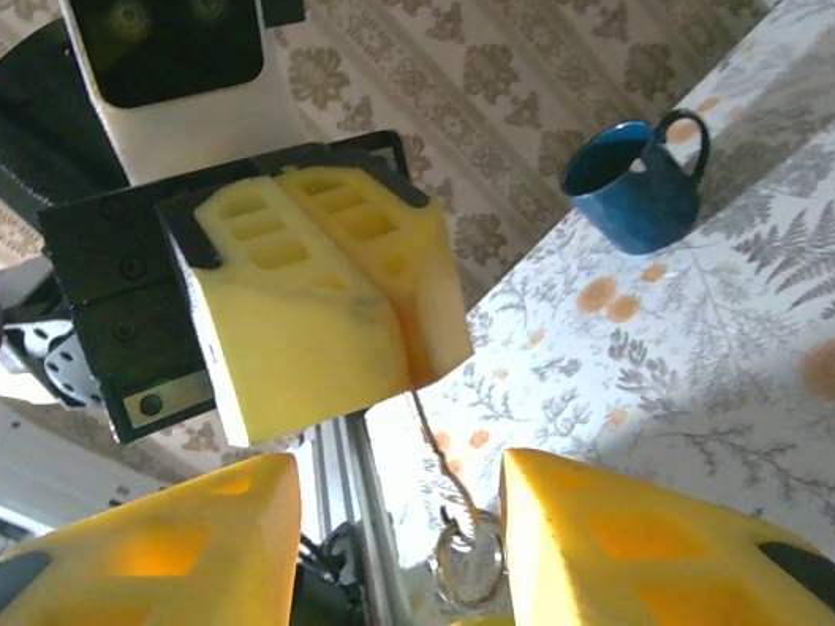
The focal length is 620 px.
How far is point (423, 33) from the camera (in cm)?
68.0
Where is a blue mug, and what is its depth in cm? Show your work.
Location: (625, 179)
Edges: (606, 130), (695, 218)
Apparent span = √((695 - 606)² + (218 - 130)²) = 125 px
True span ≈ 10.6 cm
Depth = focal length · true span / apparent span = 620 · 10.6 / 125 = 52.6 cm
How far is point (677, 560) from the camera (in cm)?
6.7
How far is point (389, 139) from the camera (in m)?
0.190
